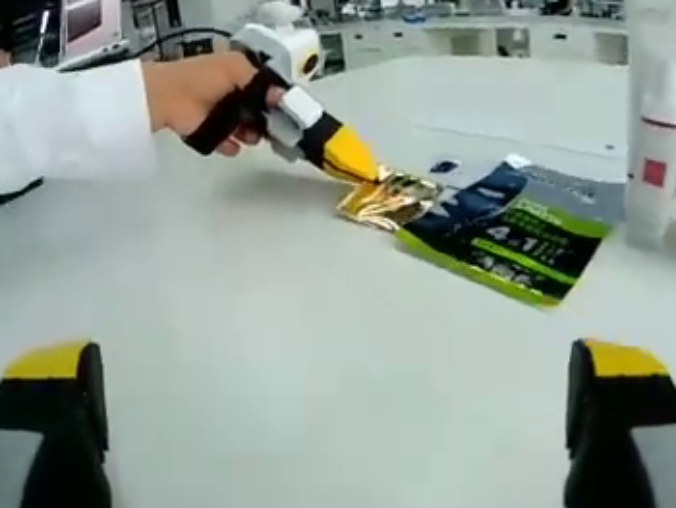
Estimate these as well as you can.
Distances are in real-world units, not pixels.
(1) What's the spatial distance between point (578, 352) and point (114, 103)? Tell me briefly.
Solution: 30.7 centimeters or so.
(2) Distance of point (114, 103) from the lens? Tell me briefly.
Solution: Point (114, 103) sits about 24.9 centimeters away.
(3) distance from camera to point (294, 462)? Tell me briefly.
Solution: Close to 14.8 centimeters.
(4) If you measured from the camera, would point (578, 352) or point (89, 85) be closer? Tell me briefly.
Solution: Point (578, 352) is the nearer one.
